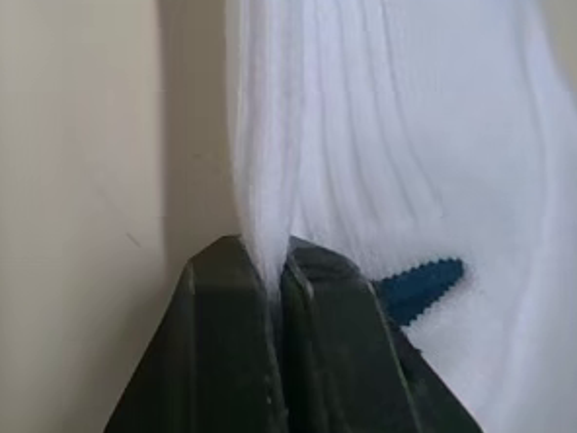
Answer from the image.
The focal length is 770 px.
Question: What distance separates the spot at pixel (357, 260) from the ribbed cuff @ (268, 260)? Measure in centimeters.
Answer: Roughly 1.8 cm.

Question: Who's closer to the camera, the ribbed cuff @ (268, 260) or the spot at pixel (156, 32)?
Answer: That's the ribbed cuff @ (268, 260).

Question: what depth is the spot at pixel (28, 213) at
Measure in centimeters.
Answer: The depth is 9.5 cm.

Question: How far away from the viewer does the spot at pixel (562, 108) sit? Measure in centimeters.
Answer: Maybe 13.2 cm.

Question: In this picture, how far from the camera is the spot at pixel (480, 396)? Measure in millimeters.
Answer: Around 105 mm.

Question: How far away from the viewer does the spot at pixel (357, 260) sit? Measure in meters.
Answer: The spot at pixel (357, 260) sits about 0.102 m away.

